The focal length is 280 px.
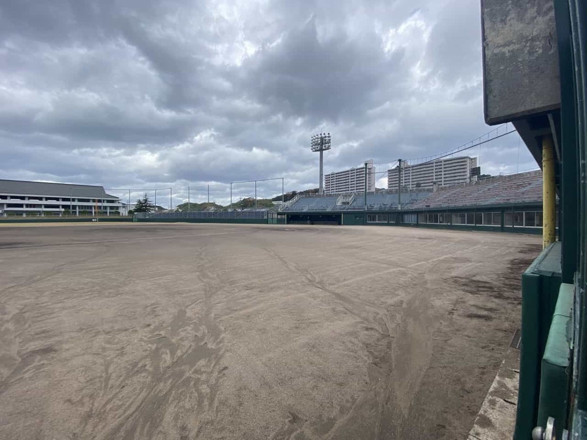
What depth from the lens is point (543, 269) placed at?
7.78 feet

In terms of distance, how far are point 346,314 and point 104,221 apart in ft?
253

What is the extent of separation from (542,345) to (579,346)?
3.96 feet

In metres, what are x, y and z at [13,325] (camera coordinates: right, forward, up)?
(-4.64, 4.68, -1.76)

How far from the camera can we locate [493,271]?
29.8ft

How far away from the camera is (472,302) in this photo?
19.4 ft

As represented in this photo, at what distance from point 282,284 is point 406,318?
3276 mm

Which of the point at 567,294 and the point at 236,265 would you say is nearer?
the point at 567,294

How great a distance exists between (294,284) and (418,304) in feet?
9.79

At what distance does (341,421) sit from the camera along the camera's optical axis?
265cm

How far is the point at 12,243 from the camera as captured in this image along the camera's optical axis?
17.9m

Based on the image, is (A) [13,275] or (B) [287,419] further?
(A) [13,275]

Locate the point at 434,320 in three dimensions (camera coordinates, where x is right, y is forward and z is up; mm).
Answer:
(2488, 4996, -1779)

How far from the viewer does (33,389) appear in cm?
307

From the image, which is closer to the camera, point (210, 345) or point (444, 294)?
point (210, 345)

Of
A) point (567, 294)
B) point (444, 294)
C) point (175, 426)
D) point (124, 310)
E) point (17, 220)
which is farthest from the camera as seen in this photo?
point (17, 220)

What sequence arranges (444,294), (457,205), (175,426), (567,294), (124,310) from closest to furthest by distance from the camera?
(567,294)
(175,426)
(124,310)
(444,294)
(457,205)

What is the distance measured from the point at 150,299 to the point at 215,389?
12.1ft

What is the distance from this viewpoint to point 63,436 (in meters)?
2.46

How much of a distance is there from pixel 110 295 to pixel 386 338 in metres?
5.92

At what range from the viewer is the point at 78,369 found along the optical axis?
3.45 metres

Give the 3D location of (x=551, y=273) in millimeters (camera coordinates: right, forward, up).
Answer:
(1997, 2189, -412)

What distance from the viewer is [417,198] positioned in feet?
156
